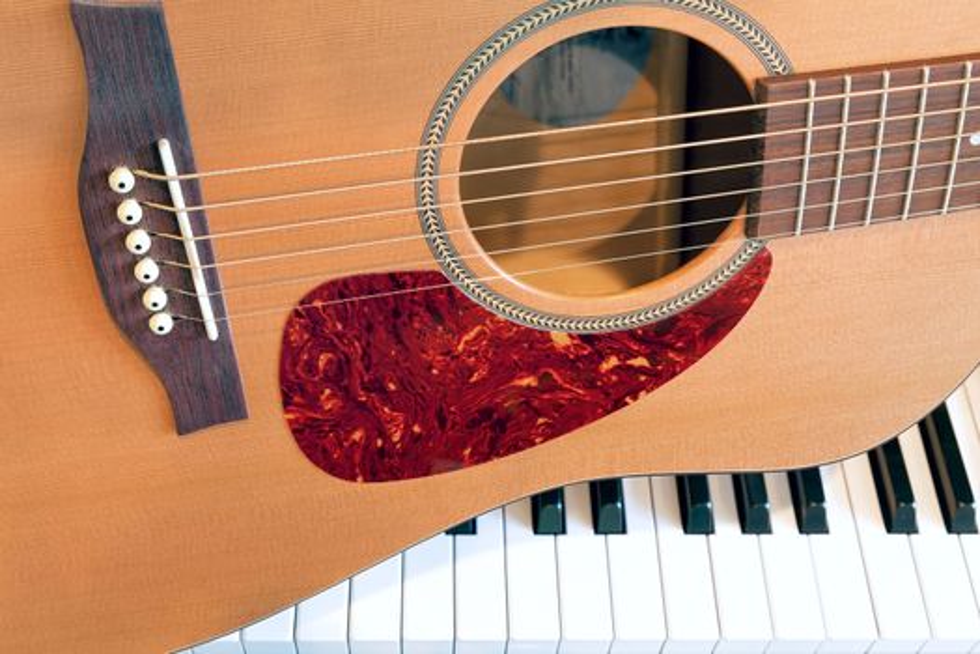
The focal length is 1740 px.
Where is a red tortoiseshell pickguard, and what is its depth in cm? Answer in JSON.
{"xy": [467, 372], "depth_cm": 61.7}
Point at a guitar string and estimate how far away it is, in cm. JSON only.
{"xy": [521, 167], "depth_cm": 56.9}
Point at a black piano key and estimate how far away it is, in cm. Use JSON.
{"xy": [949, 473], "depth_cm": 68.0}
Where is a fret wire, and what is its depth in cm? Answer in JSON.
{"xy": [807, 154], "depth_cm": 58.8}
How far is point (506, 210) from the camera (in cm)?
67.5
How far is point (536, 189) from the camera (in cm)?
67.6
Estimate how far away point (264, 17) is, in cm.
54.0
